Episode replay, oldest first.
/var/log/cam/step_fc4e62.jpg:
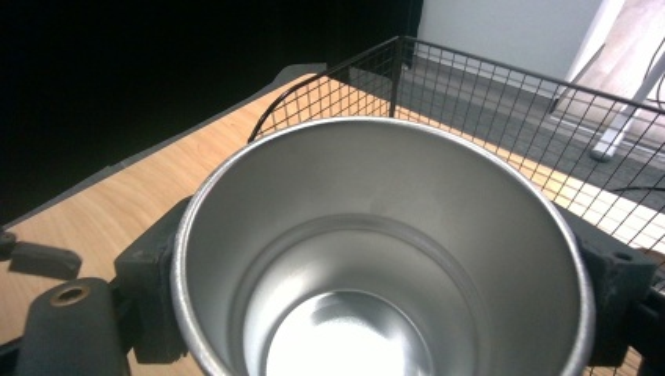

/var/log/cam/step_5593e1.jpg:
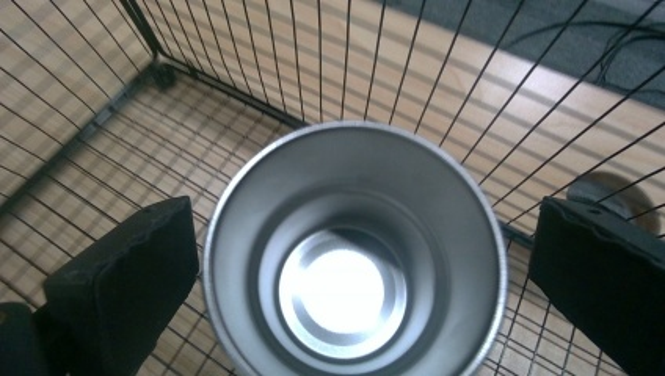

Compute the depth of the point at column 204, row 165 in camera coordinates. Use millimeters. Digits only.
200
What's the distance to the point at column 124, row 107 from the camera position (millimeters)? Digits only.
215
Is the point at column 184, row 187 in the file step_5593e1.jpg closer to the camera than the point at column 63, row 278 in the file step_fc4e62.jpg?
Yes.
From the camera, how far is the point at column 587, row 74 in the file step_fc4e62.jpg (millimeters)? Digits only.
1854
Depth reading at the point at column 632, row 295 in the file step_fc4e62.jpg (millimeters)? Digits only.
64
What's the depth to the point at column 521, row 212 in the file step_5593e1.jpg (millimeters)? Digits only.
188
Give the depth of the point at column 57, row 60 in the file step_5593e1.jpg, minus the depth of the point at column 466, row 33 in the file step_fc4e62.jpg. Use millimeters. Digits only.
-1495
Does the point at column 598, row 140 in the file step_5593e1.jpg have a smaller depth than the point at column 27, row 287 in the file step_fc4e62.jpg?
Yes.
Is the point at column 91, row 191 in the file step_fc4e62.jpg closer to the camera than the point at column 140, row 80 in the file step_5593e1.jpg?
No.
